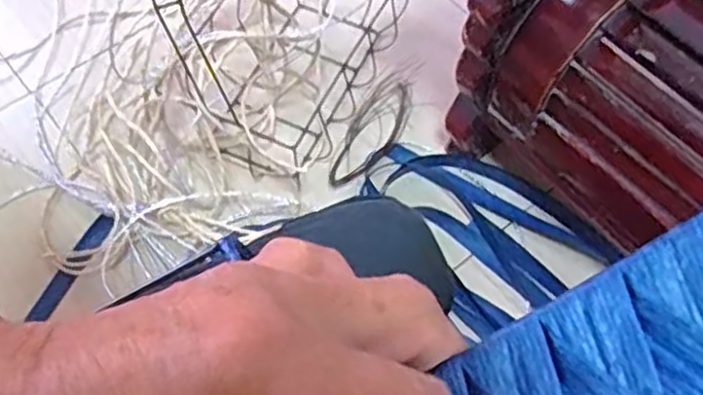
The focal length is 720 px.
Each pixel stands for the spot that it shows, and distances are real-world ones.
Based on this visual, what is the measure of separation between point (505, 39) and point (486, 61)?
0.034 m

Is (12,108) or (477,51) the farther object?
(12,108)

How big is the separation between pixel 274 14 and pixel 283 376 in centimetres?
101.2

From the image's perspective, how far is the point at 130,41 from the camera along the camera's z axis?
105.3cm

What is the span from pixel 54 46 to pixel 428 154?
0.592 meters

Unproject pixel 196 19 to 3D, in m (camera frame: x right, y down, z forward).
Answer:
(-0.214, -0.245, 0.994)

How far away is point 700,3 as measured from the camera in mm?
733

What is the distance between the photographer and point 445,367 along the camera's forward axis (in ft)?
0.674

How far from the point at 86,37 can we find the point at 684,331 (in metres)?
1.067

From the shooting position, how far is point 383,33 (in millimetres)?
1106

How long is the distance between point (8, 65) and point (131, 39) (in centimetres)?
19.8

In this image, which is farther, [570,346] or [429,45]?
[429,45]

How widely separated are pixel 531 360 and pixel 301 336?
0.077 meters

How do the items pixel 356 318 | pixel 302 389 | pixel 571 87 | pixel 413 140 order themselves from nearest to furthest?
pixel 302 389 < pixel 356 318 < pixel 571 87 < pixel 413 140

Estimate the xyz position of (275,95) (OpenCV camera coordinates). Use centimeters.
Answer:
(-11.0, -14.7, 104.1)

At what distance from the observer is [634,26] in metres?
0.711

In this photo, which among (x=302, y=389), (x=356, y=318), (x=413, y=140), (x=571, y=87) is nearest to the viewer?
(x=302, y=389)

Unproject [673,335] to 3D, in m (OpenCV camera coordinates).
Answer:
(0.085, 0.036, 0.191)

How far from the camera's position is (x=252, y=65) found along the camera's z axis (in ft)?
3.597

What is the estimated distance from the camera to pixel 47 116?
1.053 m

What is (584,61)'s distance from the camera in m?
0.740

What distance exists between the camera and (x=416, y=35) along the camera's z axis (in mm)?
1190

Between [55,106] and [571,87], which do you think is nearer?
[571,87]
